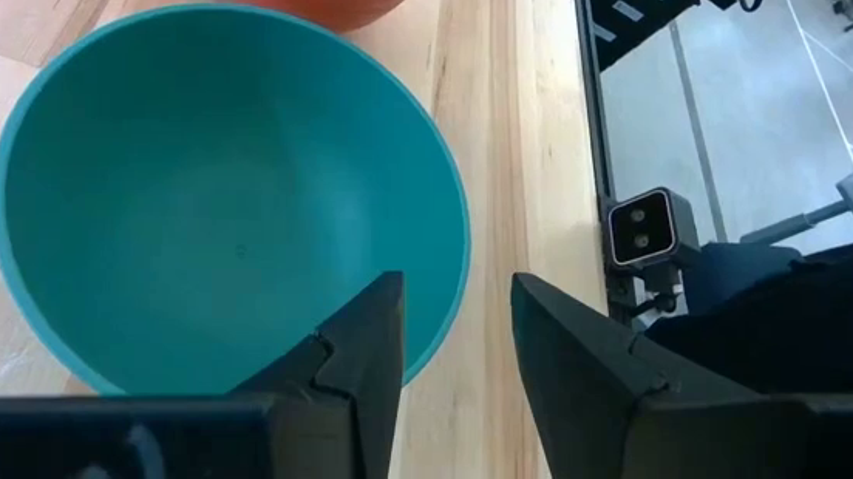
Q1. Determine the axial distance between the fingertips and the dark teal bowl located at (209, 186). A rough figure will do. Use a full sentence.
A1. Along the tool axis, the dark teal bowl located at (209, 186) sits beyond the tool tip by 11 cm.

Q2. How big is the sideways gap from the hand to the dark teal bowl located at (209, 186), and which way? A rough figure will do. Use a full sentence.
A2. The arm's lateral step to align the jaws with the dark teal bowl located at (209, 186) is 10 cm left.

